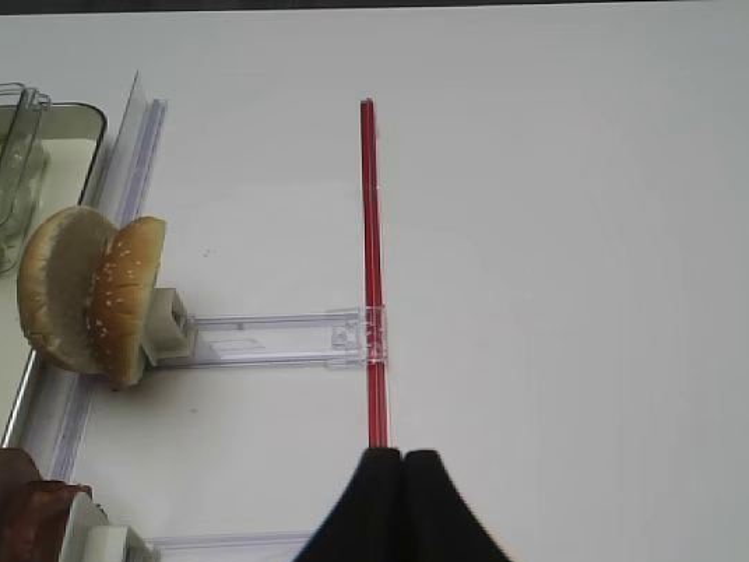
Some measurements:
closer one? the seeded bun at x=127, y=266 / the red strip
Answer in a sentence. Looking at the seeded bun at x=127, y=266 and the red strip, the camera sits closer to the seeded bun.
